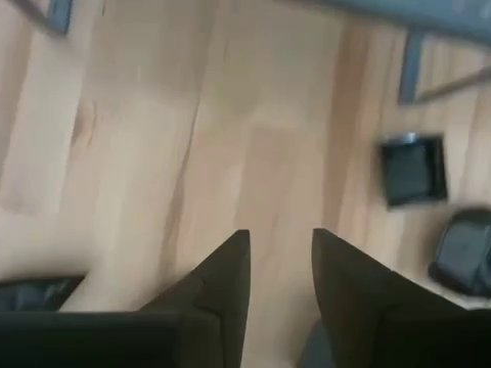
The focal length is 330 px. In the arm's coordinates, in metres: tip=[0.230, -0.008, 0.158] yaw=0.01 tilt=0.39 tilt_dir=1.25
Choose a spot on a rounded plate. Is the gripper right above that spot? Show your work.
Rounded plate: pixel (482, 251)
Where the gripper would land: (239, 209)
Gap right in the picture ≈ 0.214 m
Gap up in the picture ≈ -0.037 m
Picture right, in the arm's axes = (cos(yaw), sin(yaw)) = (cos(0.01), sin(0.01)) = (1.000, 0.010)
Picture up, in the arm's axes = (-sin(yaw), cos(yaw)) = (-0.010, 1.000)
Move = gap right · picture right + gap up · picture up = 0.214 · (1.000, 0.010) + (-0.037) · (-0.010, 1.000) = (0.214, -0.035) m
Goal = tip + move = (0.230, -0.008) + (0.214, -0.035) = (0.444, -0.043) m
Length of the move = √(0.214² + (-0.035)²) = 0.217 m
Lined up (within 0.02 m)? 0.217 ≥ 0.02, so no
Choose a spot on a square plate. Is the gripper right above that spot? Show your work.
Square plate: pixel (414, 170)
Where the gripper would land: (239, 209)
Gap right in the picture ≈ 0.158 m
Gap up in the picture ≈ 0.035 m
Picture right, in the arm's axes = (cos(yaw), sin(yaw)) = (cos(0.01), sin(0.01)) = (1.000, 0.010)
Picture up, in the arm's axes = (-sin(yaw), cos(yaw)) = (-0.010, 1.000)
Move = gap right · picture right + gap up · picture up = 0.158 · (1.000, 0.010) + 0.035 · (-0.010, 1.000) = (0.158, 0.037) m
Goal = tip + move = (0.230, -0.008) + (0.158, 0.037) = (0.388, 0.029) m
Length of the move = √(0.158² + 0.037²) = 0.162 m
Lined up (within 0.02 m)? 0.162 ≥ 0.02, so no
